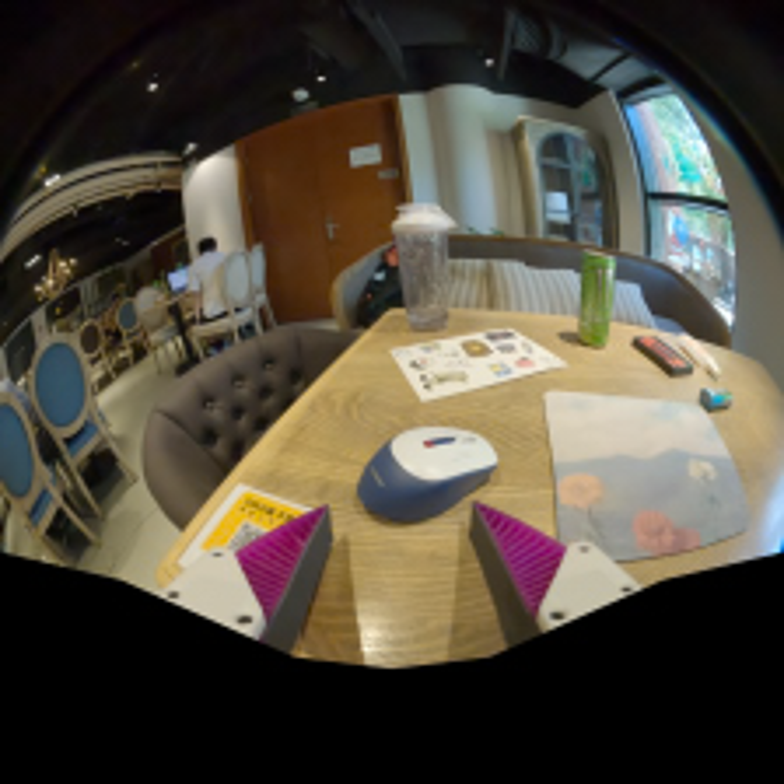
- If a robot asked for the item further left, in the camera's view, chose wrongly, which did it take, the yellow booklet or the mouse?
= the mouse
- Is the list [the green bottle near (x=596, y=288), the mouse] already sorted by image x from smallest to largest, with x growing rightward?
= no
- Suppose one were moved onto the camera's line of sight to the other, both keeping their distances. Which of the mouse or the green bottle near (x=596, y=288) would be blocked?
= the green bottle
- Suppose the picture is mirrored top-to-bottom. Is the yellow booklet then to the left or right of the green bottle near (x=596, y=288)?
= left
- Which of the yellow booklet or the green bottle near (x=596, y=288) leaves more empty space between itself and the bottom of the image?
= the green bottle
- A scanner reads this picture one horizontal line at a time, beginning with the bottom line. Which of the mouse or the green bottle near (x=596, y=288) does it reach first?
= the mouse
